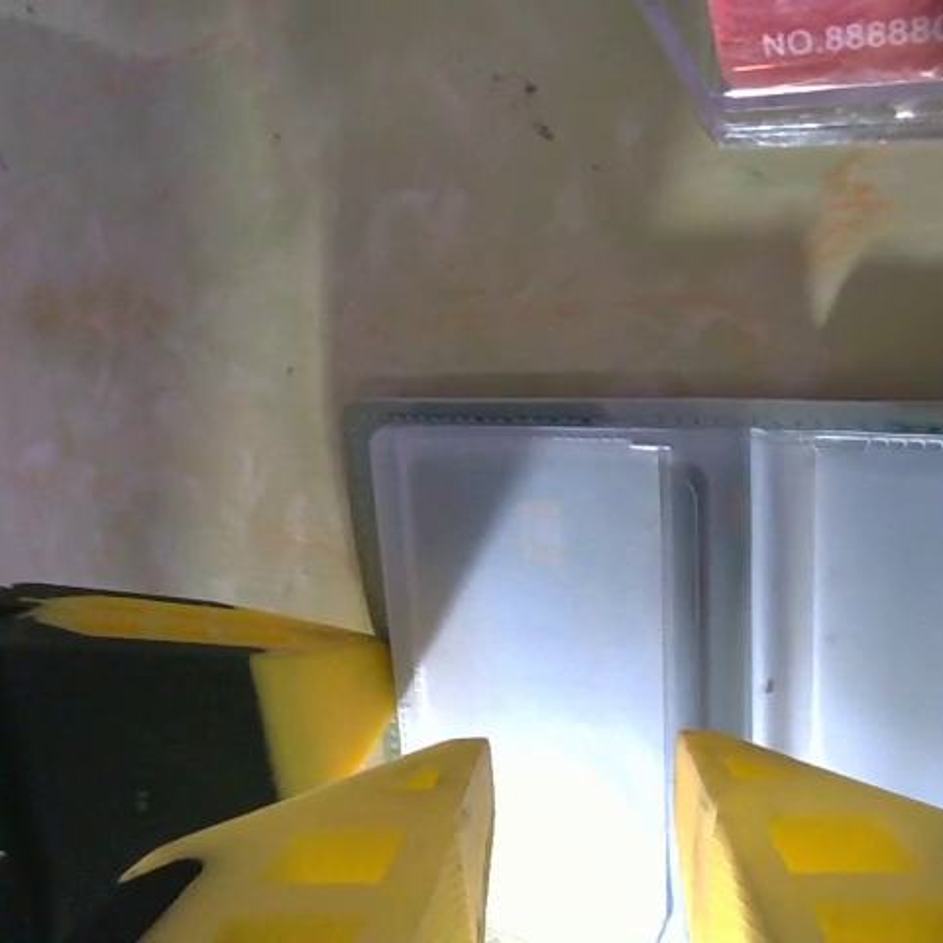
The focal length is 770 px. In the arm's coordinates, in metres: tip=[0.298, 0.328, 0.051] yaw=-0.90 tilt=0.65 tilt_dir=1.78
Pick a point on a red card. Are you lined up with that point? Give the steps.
Red card: at (775, 44)
Going straight down, the gripper lands at: (685, 688)
Gap right in the picture ≈ 0.015 m
Gap up in the picture ≈ 0.085 m
Picture right, in the arm's axes = (cos(yaw), sin(yaw)) = (cos(-0.90), sin(-0.90)) = (0.622, -0.783)
Picture up, in the arm's axes = (-sin(yaw), cos(yaw)) = (0.783, 0.622)
Move = gap right · picture right + gap up · picture up = 0.015 · (0.622, -0.783) + 0.085 · (0.783, 0.622) = (0.076, 0.041) m
New position = tip + move = (0.298, 0.328) + (0.076, 0.041) = (0.374, 0.369) m
Length of the move = √(0.076² + 0.041²) = 0.086 m
Lined up (within 0.02 m)? 0.086 ≥ 0.02, so no
